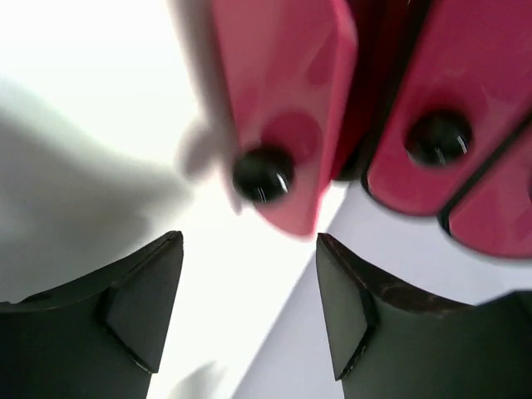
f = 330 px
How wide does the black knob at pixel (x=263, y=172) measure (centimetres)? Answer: 2.7 cm
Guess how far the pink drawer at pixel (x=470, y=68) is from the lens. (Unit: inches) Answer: 5.4 in
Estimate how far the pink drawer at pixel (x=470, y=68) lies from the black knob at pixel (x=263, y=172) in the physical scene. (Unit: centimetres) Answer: 9.9 cm
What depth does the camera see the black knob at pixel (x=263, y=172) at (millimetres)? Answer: 142 mm
